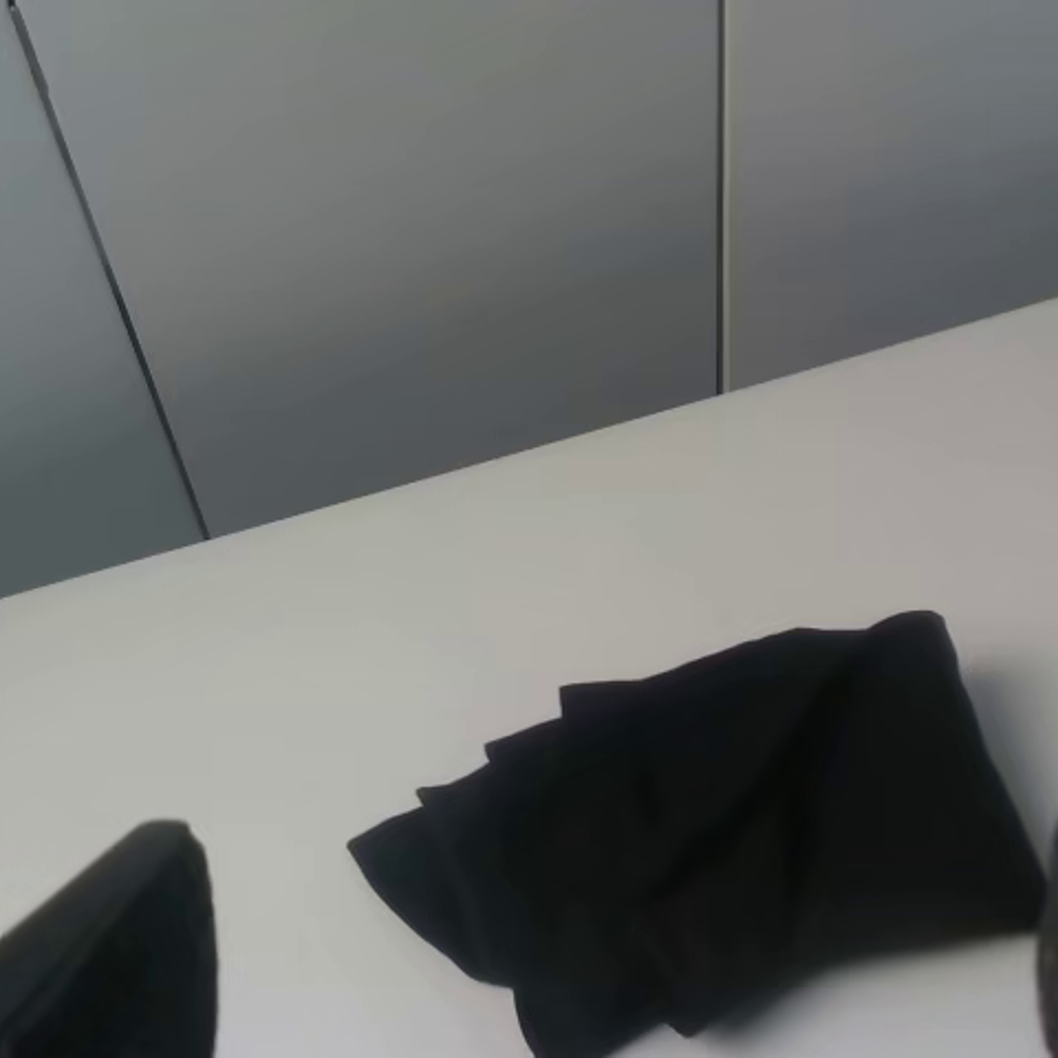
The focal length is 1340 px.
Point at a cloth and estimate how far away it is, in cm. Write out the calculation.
Pixel: (754, 816)
Opposite edges: (414, 927), (984, 750)
Apparent size = sqrt((984 - 414)**2 + (927 - 750)**2) = 597 px
Actual size ~ 25.8 cm
Distance from the camera = focal length * actual size / apparent size = 1340 * 25.8 / 597 = 57.9 cm
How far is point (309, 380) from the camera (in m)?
0.90
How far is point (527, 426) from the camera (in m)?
0.99
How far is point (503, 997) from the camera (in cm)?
56.5
